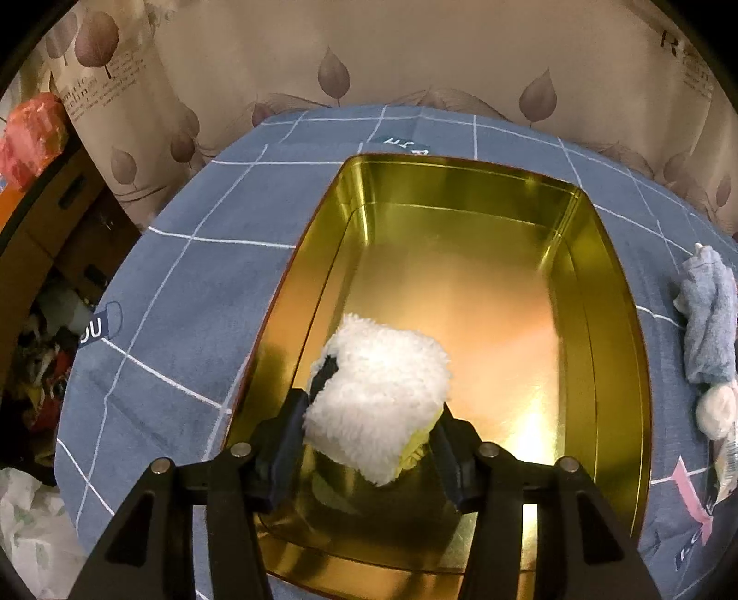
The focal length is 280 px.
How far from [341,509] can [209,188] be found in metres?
0.328

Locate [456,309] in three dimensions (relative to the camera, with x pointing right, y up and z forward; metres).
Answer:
(0.055, 0.005, 0.161)

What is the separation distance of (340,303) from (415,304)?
0.045 m

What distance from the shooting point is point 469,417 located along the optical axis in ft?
0.427

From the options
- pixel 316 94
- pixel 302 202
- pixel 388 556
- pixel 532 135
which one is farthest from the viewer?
pixel 316 94

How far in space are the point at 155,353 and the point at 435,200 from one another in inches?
9.55

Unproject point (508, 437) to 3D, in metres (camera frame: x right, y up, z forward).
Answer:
(0.074, -0.061, 0.122)

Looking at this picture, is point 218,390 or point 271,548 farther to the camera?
point 218,390

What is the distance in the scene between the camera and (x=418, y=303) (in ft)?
0.545

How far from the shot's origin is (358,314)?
16.6 centimetres

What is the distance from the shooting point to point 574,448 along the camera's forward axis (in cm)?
11.0

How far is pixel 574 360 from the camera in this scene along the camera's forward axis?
0.440ft

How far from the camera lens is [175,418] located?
14.4 centimetres

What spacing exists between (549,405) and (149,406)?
0.253 meters

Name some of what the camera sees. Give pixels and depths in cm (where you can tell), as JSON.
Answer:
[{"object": "white fluffy toy", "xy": [378, 397], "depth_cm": 9.0}, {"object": "gold tin", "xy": [595, 295], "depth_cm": 13.2}, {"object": "light blue towel", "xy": [708, 314]}, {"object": "blue bed sheet", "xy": [202, 277], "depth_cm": 20.2}, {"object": "white pompom", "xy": [714, 409]}]

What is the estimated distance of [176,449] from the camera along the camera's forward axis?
0.132 m

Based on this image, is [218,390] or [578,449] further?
[218,390]

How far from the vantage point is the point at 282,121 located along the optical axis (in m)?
0.342
